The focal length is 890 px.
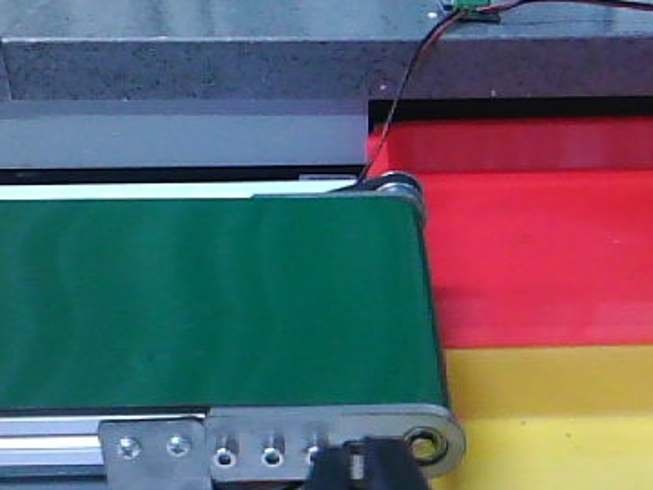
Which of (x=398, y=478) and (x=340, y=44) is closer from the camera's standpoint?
(x=398, y=478)

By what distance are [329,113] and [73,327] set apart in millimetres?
298

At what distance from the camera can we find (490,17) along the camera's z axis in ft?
1.865

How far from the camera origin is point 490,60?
0.546 metres

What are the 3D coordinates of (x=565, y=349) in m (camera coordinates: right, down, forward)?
(0.100, 0.044, 0.369)

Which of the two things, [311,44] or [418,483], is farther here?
[311,44]

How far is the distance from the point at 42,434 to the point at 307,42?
0.325 m

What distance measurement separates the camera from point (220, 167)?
607mm

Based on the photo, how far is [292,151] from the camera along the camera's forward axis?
1.967ft

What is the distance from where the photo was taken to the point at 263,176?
23.99 inches

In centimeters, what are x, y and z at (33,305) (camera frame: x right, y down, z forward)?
(-10.9, 2.3, 33.7)

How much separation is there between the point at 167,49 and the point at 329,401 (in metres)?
0.327

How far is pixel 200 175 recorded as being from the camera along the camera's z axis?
61.0cm

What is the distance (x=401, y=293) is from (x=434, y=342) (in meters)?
0.033

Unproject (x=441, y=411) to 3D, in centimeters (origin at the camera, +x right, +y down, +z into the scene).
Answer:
(3.6, 5.2, 27.8)

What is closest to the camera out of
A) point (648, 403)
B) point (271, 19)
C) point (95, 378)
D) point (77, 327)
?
point (95, 378)

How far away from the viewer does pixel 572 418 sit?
37.2cm

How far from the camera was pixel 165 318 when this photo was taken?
32.8 cm

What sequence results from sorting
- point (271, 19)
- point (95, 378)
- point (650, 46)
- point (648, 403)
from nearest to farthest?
point (95, 378) < point (648, 403) < point (650, 46) < point (271, 19)

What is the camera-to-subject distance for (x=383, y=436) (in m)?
0.282

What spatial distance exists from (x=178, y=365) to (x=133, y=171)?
0.329 meters

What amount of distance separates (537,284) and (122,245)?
218 mm

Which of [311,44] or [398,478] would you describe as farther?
[311,44]
